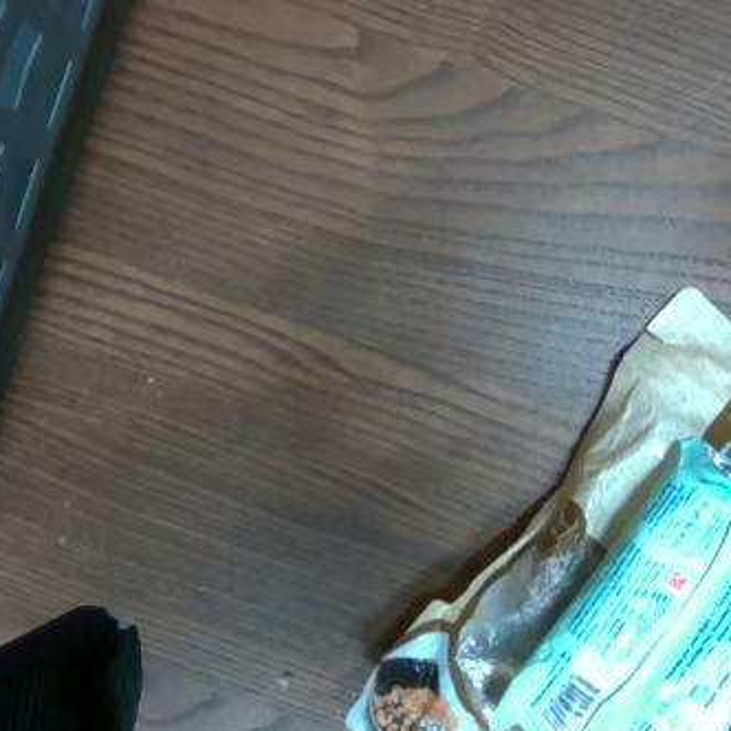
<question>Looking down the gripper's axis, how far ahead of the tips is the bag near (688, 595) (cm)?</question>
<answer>~12.6 centimetres</answer>
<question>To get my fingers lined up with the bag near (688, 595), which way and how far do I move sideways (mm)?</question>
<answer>right by 78 millimetres</answer>
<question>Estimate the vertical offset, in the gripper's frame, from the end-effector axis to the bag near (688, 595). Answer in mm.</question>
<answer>down by 102 millimetres</answer>
